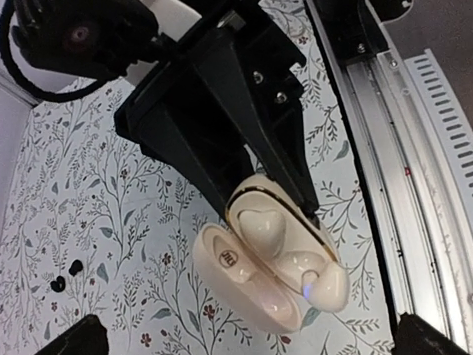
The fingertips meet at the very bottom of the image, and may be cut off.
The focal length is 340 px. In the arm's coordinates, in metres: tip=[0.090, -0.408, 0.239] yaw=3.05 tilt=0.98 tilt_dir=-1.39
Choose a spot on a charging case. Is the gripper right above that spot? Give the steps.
Charging case: pixel (260, 265)
Spot straight below the gripper: (275, 336)
Error right in the image ≈ -0.004 m
Error up in the image ≈ 0.027 m
Image right, in the arm's axes = (cos(yaw), sin(yaw)) = (cos(3.05), sin(3.05)) = (-0.996, 0.091)
Image up, in the arm's axes = (-sin(yaw), cos(yaw)) = (-0.091, -0.996)
Move = error right × image right + error up × image up = -0.004 × (-0.996, 0.091) + 0.027 × (-0.091, -0.996) = (0.002, -0.027) m
Goal = tip + move = (0.090, -0.408) + (0.002, -0.027) = (0.092, -0.435) m
Length of the move = √(0.002² + (-0.027)²) = 0.027 m
Lined up (within 0.02 m)? 0.027 ≥ 0.02, so no
